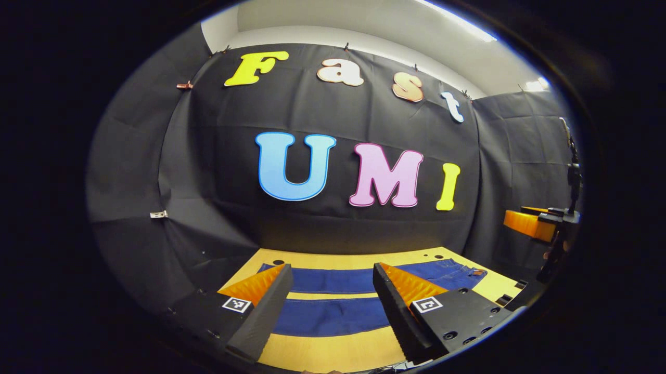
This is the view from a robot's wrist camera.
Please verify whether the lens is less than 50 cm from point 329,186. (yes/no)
no

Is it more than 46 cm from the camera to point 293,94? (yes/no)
yes

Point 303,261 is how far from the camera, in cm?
around 73.5 cm

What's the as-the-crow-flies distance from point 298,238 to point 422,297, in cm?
around 75.4 cm

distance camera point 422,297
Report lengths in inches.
around 3.1 in

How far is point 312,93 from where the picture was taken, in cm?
around 68.3 cm

